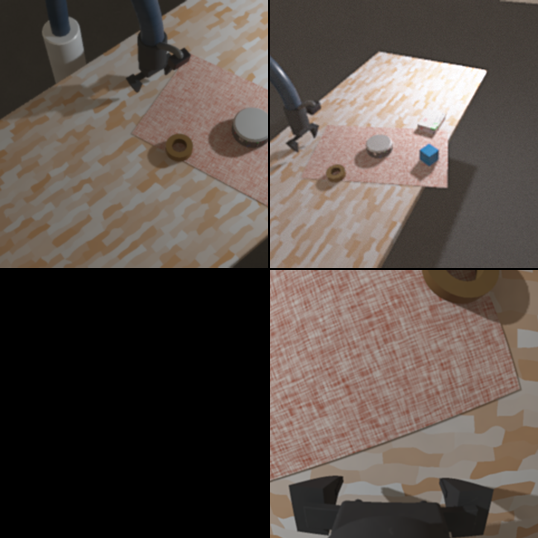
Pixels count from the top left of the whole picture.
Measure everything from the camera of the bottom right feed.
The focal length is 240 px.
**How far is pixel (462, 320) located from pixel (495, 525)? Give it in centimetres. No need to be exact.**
20 cm.

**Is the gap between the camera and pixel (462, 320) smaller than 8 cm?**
No.

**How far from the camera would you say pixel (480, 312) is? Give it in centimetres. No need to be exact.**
17 cm.

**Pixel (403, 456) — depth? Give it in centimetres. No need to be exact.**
19 cm.

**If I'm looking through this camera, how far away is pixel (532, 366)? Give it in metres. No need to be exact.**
0.18 m.

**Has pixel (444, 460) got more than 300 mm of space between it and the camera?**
No.

